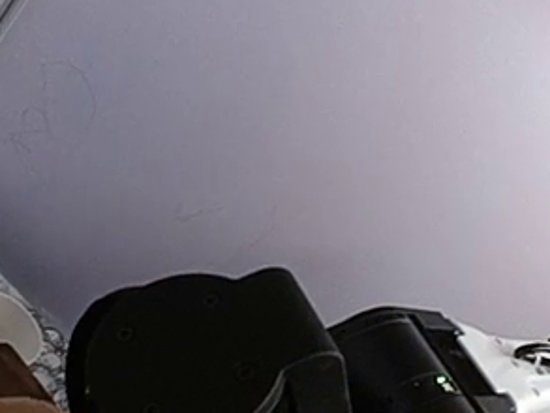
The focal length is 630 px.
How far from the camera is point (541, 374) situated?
1.014 feet

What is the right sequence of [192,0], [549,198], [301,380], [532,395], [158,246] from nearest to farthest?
[301,380] → [532,395] → [549,198] → [192,0] → [158,246]

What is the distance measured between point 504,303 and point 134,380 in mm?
606

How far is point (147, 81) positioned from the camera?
29.24 inches

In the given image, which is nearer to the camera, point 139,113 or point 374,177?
point 374,177

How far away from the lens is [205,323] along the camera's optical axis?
0.584 feet

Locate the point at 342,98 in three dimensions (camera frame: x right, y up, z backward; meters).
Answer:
(0.075, 0.120, -0.697)

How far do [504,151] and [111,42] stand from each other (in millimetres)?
477

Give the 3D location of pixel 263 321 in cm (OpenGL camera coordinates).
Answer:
(-0.3, -3.3, -17.7)

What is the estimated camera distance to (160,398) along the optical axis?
162mm

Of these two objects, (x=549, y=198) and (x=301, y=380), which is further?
(x=549, y=198)

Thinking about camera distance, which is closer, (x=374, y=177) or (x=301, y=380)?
(x=301, y=380)

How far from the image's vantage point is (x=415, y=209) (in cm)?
69.7

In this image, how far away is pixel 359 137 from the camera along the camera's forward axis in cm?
70.0

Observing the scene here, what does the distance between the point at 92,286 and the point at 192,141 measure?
0.769 ft

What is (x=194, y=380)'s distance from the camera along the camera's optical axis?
16.6 centimetres

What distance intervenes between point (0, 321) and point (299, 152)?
37.1cm

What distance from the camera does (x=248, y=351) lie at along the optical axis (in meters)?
0.17

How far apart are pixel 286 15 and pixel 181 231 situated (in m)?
0.28

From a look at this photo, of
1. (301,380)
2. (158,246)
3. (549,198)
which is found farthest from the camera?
(158,246)

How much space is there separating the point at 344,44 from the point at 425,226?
0.725 ft

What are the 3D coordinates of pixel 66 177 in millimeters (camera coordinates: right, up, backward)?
(-266, 40, -783)

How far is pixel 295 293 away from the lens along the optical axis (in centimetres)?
18.5
